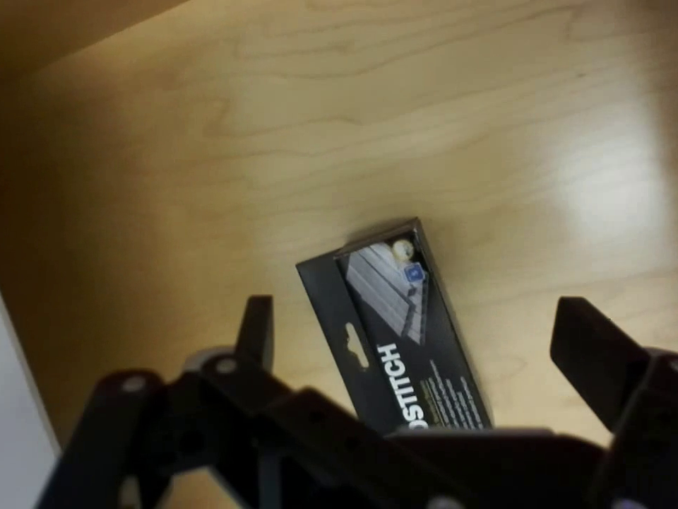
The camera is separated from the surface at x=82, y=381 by 0.334 m.
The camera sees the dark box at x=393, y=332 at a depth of 0.267 m.
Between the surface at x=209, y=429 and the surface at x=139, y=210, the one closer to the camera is the surface at x=209, y=429.
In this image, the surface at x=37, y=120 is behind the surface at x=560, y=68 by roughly 0.064 m.
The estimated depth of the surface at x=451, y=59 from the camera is 0.243 m.
